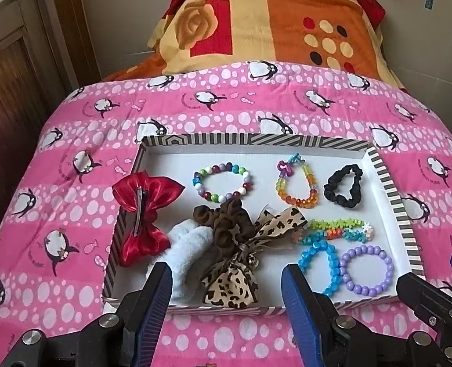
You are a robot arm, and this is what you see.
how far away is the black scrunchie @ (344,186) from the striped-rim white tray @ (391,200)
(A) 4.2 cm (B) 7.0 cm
(B)
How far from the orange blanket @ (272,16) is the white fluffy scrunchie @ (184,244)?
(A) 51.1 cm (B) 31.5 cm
(A)
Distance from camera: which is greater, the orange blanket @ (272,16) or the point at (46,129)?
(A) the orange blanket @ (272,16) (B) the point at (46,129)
(A)
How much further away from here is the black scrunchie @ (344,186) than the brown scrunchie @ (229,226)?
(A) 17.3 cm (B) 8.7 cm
(B)
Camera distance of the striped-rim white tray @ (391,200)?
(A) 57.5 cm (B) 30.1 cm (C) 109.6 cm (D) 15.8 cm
(B)
